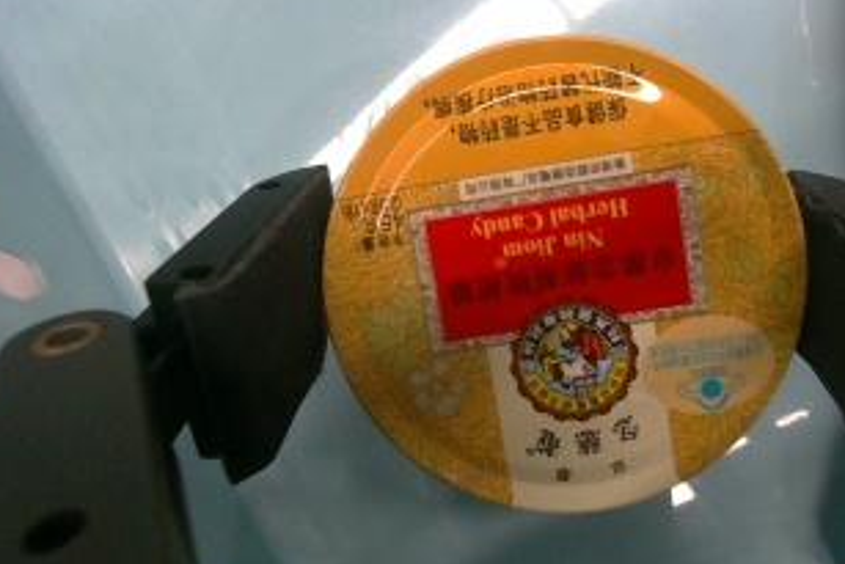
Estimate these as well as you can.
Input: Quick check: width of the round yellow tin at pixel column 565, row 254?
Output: 5.9cm
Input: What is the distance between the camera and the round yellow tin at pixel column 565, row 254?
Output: 7.3cm
